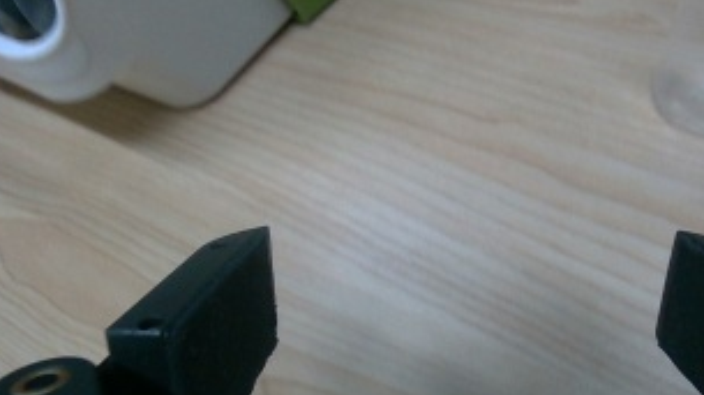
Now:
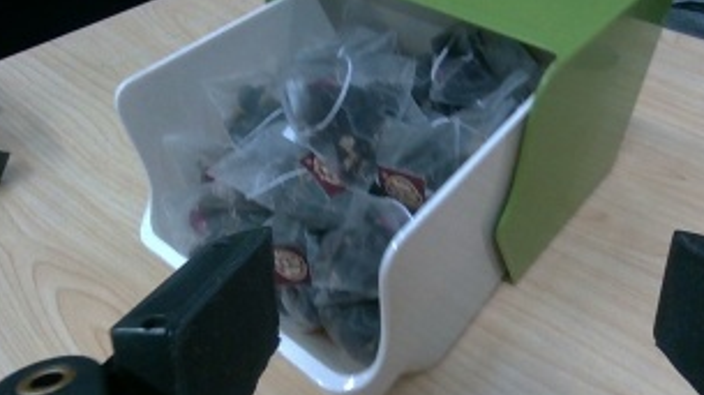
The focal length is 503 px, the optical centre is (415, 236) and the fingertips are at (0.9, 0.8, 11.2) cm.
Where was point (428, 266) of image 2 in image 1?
out of view
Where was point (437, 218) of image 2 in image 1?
out of view
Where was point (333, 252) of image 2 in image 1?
out of view
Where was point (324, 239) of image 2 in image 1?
out of view
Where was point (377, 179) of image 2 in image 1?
out of view
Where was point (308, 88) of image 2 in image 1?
out of view
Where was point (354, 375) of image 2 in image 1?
[34, 40]
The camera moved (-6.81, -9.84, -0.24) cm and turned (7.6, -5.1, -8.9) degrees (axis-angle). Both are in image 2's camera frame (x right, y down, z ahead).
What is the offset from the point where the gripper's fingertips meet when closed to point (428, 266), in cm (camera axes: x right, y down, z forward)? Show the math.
In image 1: out of view, so can't triangulate
Depth by eye ~ 15.9 cm
Right of the camera = (x - centre x) * depth / focal length = (428 - 415) * 15.9 / 503 = 0.4 cm
Down from the camera = (y - centre y) * depth / focal length = (266 - 236) * 15.9 / 503 = 0.9 cm
Offset = (right, down, depth) - fingertips = (0.4, 0.9, 15.9) - (0.9, 0.8, 11.2) = (-0.5, 0.1, 4.7) cm
If I closed now, would that point be between the fingertips? no
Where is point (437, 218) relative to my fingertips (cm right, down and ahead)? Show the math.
In image 1: out of view, so can't triangulate
Depth by eye ~ 14.6 cm
Right of the camera = (x - centre x) * depth / focal length = (437 - 415) * 14.6 / 503 = 0.6 cm
Down from the camera = (y - centre y) * depth / focal length = (218 - 236) * 14.6 / 503 = -0.5 cm
Offset = (right, down, depth) - fingertips = (0.6, -0.5, 14.6) - (0.9, 0.8, 11.2) = (-0.3, -1.3, 3.4) cm
If I closed now, would that point be between the fingertips? no
